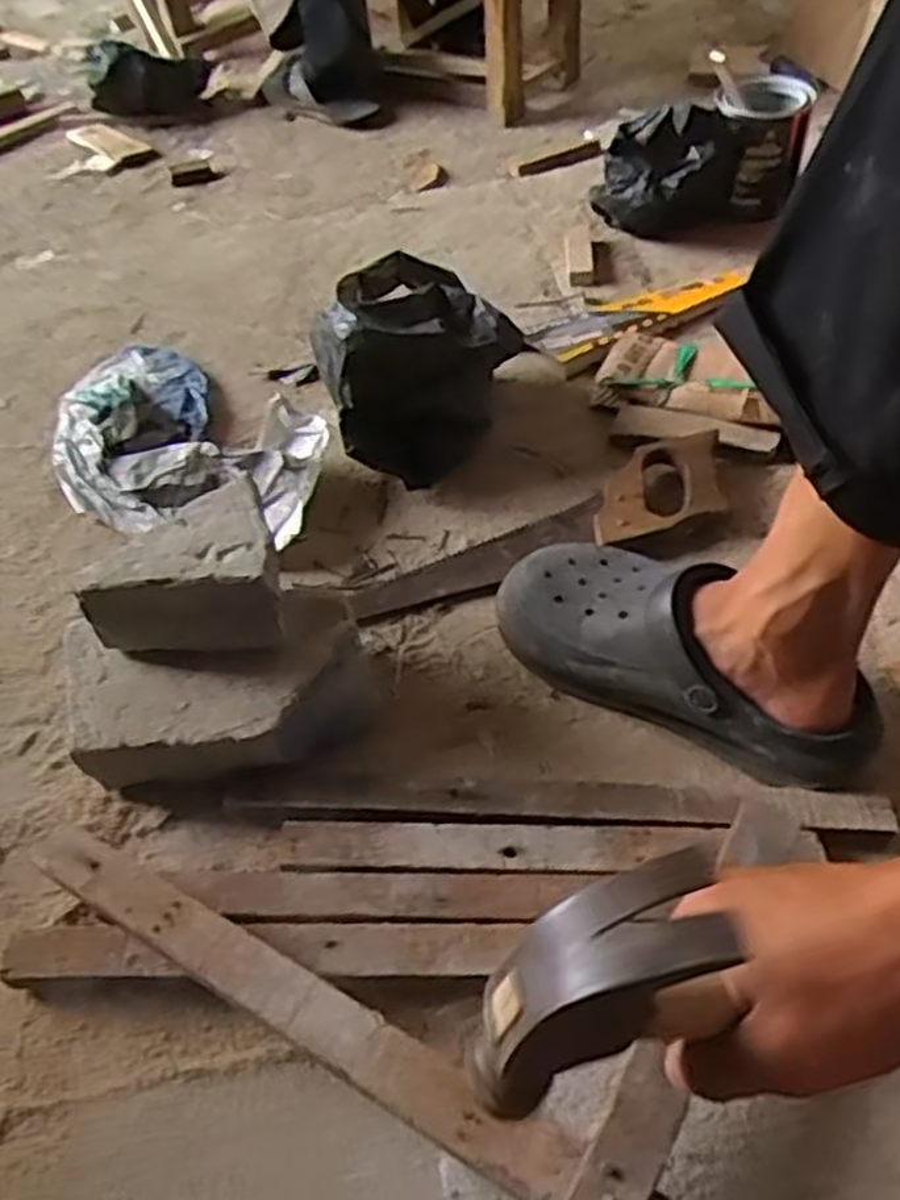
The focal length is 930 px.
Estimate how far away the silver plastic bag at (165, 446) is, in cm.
86.5
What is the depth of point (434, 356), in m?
0.771
